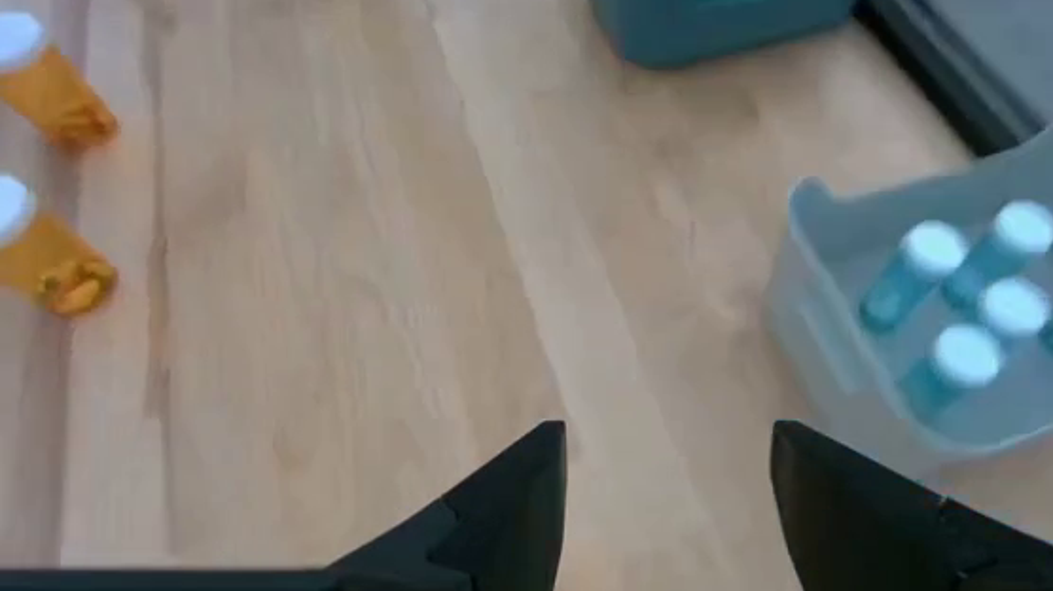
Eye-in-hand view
Q: Quick question, how long is the white-capped bottle seen at x=1025, y=230? Report lengths in metres. No need to be exact.
A: 0.07m
Q: How far is the white-capped bottle seen at x=1025, y=230 from where the picture was taken? Report lengths in metres. No need to be exact.
A: 0.28m
Q: is the white-capped bottle seen at x=1025, y=230 thinner than 0.06m across
(Y/N)
A: Y
